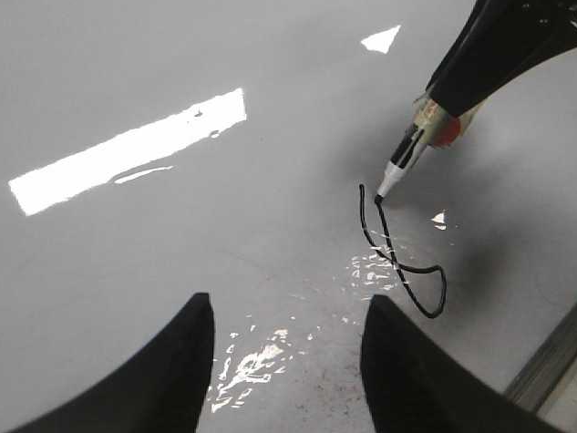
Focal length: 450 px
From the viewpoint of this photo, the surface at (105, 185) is 239 mm away.
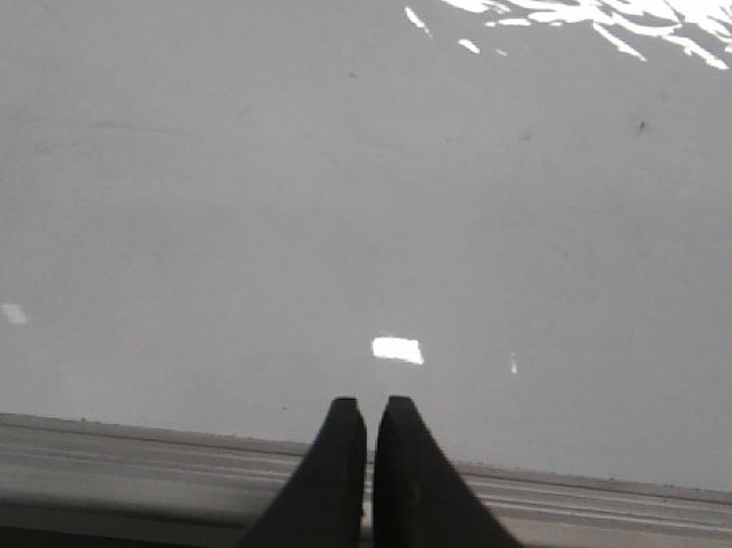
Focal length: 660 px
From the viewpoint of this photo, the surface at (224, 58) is 171 mm away.
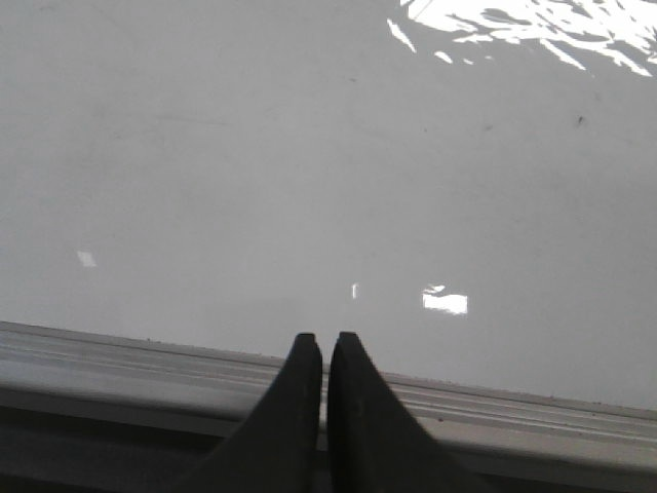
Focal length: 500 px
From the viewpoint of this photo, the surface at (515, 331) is 170 mm away.
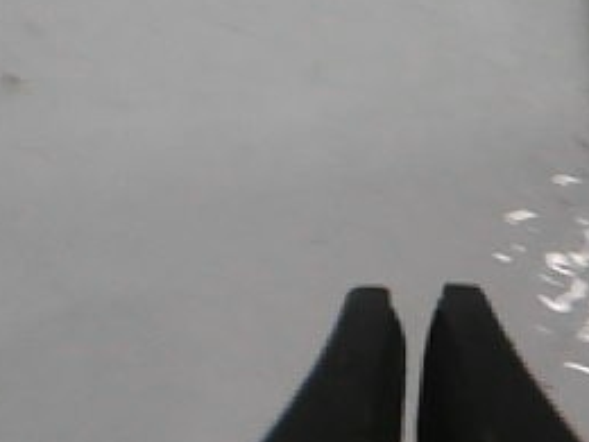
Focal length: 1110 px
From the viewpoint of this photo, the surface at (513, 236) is 224 mm away.
